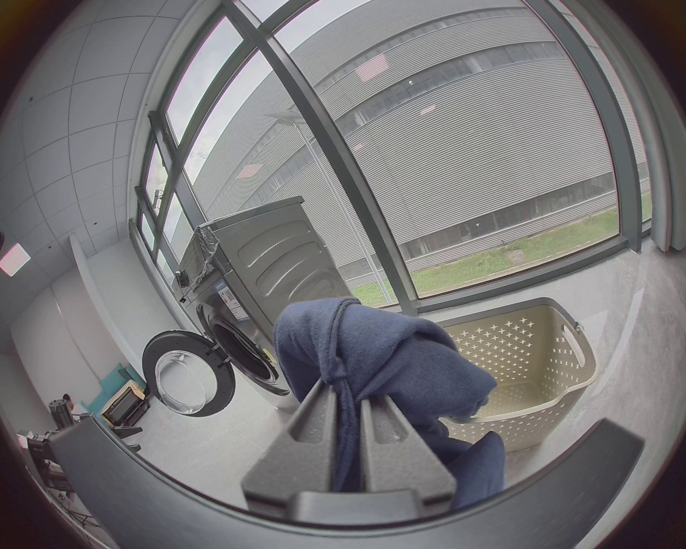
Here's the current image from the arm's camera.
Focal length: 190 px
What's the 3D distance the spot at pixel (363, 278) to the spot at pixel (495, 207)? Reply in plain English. The real-world distance between the spot at pixel (363, 278) and the spot at pixel (495, 207) is approximately 82.2 cm.
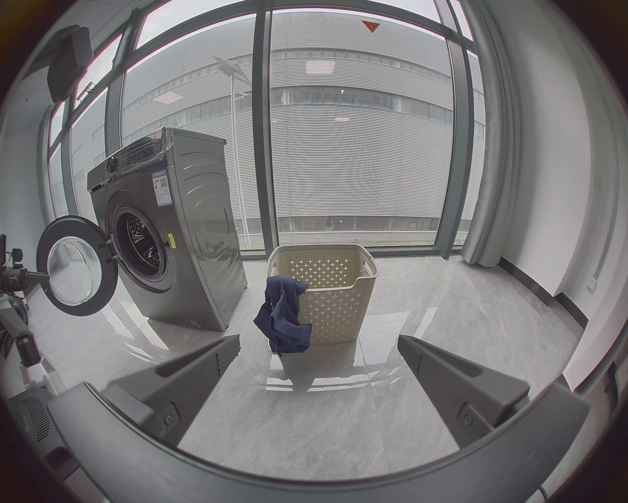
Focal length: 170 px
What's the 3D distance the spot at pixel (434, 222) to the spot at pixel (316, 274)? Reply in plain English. The real-world distance between the spot at pixel (434, 222) and the spot at pixel (316, 274) is approximately 123.4 cm.
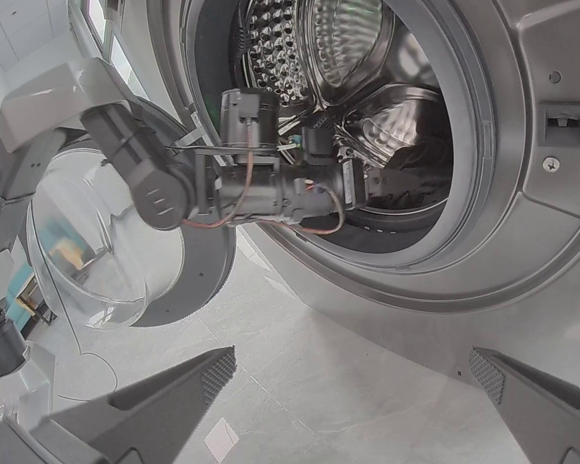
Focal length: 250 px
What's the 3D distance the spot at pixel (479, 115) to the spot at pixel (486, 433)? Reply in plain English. The real-world distance between the spot at pixel (479, 115) and the spot at pixel (486, 433) is approximately 47.7 cm.
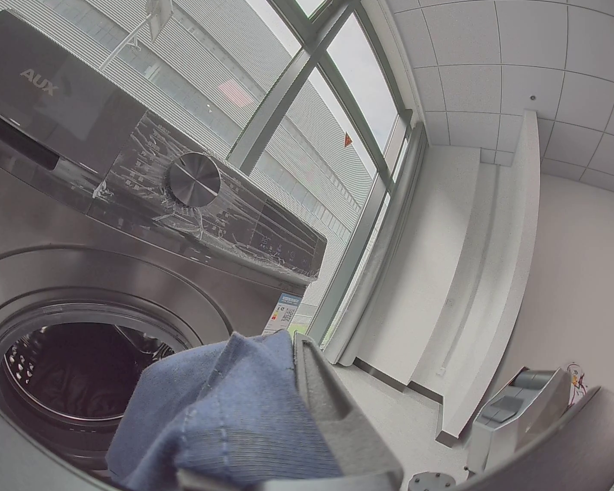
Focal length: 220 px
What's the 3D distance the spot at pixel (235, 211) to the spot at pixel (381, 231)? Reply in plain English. The real-world distance between the spot at pixel (235, 211) and the spot at pixel (381, 231) is approximately 216.4 cm.
